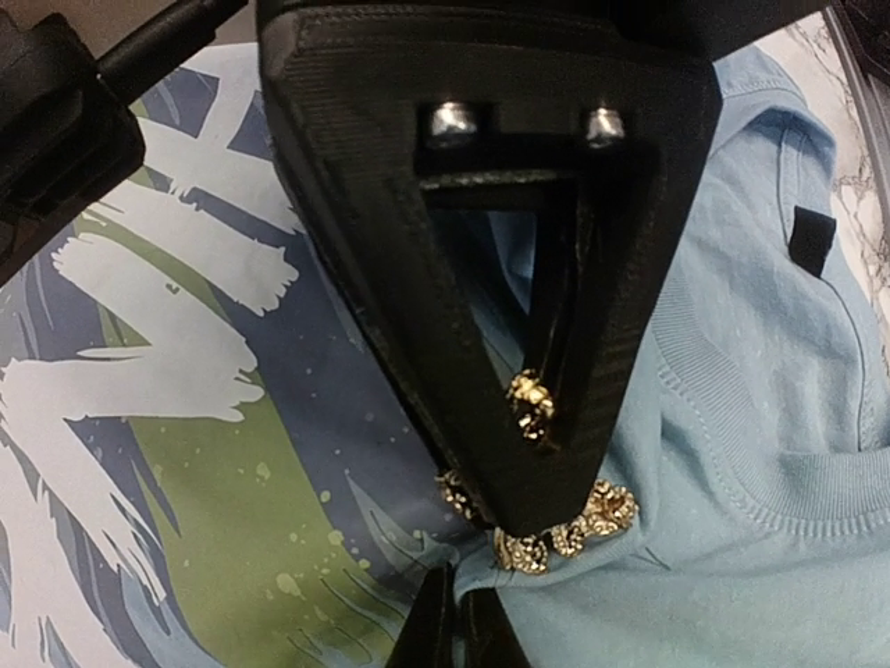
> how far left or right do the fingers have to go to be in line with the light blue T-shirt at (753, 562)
76 millimeters right.
